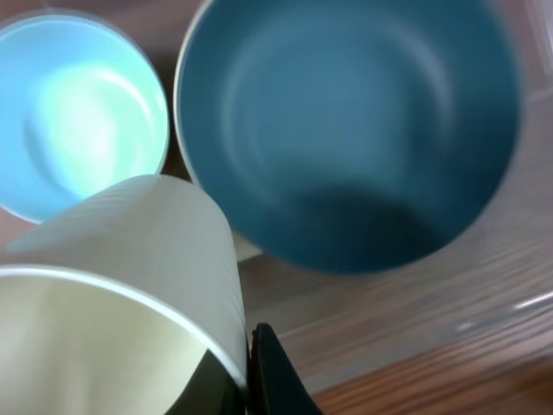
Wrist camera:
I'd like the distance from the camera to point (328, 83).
about 10.6 inches
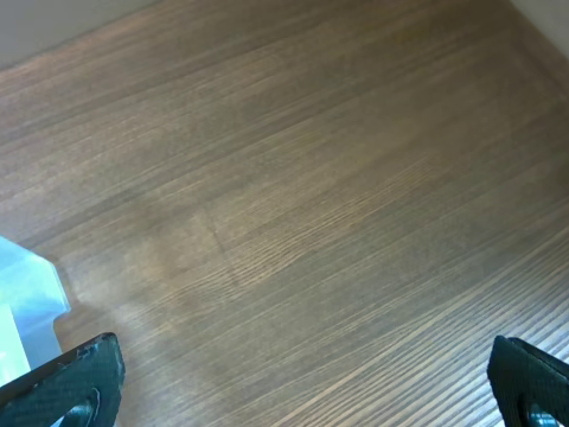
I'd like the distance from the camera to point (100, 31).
about 19.2 inches
